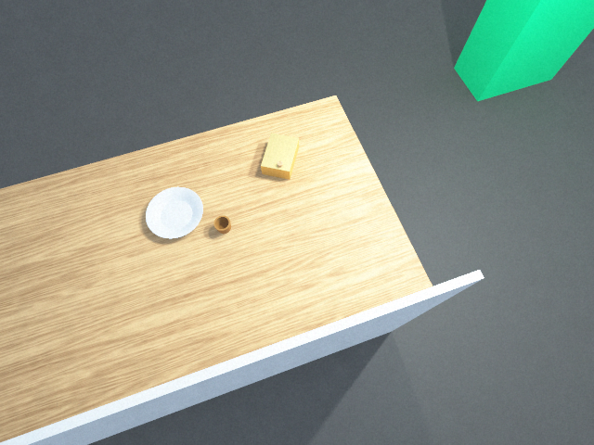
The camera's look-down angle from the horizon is 66 deg.
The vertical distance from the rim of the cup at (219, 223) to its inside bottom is 3.1 centimetres.
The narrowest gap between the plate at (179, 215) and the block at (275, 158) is 21.0 centimetres.
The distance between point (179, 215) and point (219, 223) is 13.0 centimetres.
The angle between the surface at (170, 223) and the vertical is 88 deg.
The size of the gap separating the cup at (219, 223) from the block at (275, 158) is 19.2 centimetres.
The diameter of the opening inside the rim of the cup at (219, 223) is 3.9 centimetres.
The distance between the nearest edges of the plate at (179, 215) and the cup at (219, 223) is 4.6 centimetres.
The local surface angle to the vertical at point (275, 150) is 90 deg.
